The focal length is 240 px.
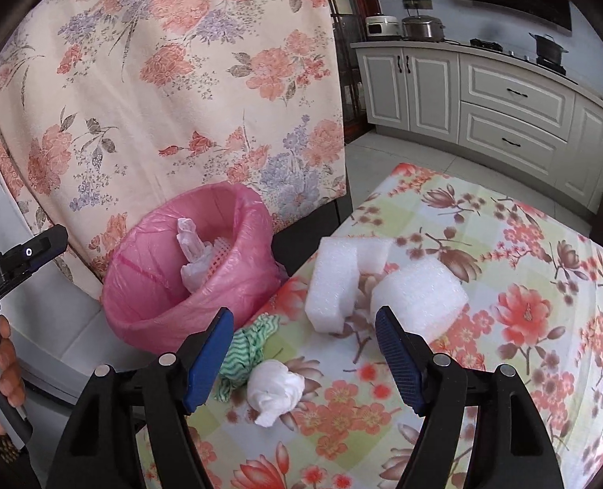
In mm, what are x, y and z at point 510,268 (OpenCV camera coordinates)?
(240, 26, 202)

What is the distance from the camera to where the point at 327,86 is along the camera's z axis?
18.67 inches

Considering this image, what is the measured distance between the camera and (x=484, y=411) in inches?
1.92

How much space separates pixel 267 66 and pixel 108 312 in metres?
0.48

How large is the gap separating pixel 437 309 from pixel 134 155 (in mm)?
441

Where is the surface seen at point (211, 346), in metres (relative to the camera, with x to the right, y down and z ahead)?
(-0.036, 0.040, 0.086)

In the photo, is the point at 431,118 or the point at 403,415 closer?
the point at 403,415

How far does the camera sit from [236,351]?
0.639ft

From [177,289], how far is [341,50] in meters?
2.10

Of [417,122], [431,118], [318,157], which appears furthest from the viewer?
[417,122]

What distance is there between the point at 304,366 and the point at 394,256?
15.4 centimetres

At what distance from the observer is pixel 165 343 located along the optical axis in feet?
0.70

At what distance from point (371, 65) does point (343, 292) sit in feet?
5.91

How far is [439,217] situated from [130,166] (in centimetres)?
46.8

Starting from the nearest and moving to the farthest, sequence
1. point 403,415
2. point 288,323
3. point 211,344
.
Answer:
point 211,344, point 403,415, point 288,323

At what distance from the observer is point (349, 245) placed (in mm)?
225

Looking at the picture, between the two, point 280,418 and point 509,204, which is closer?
point 280,418

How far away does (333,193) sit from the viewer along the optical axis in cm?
65.0

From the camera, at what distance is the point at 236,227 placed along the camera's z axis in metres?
0.26

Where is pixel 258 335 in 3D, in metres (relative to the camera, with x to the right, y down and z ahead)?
(-0.041, 0.086, 0.217)

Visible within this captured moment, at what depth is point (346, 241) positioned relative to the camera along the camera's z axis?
0.23 m

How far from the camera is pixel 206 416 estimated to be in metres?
0.19

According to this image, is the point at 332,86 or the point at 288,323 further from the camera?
the point at 332,86
